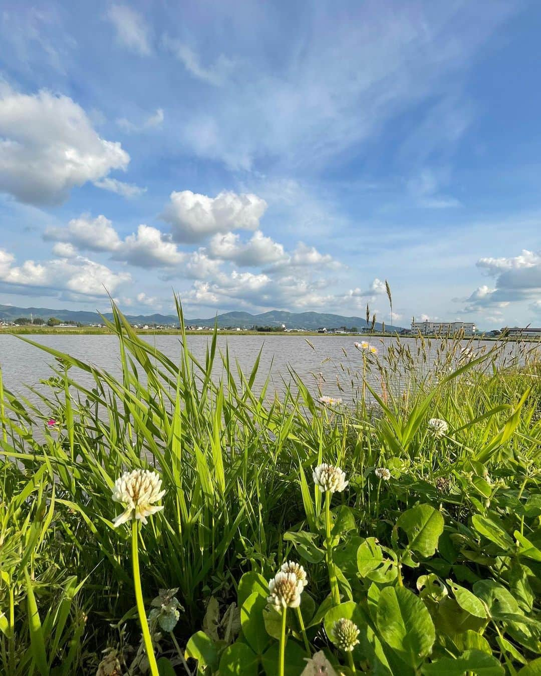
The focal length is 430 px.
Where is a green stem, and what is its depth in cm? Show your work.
Pixel: (329, 553)
Opposite edges: (326, 492), (334, 604)
Size in pixels = √((334 − 326)² + (604 − 492)²) = 112 px
True size ≈ 7.5 cm
Depth = focal length × true size ÷ size in pixels = 430 × 7.5 ÷ 112 = 28.8 cm
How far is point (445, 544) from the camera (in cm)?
39.8
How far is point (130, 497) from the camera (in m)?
0.229
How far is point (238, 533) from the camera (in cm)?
42.7
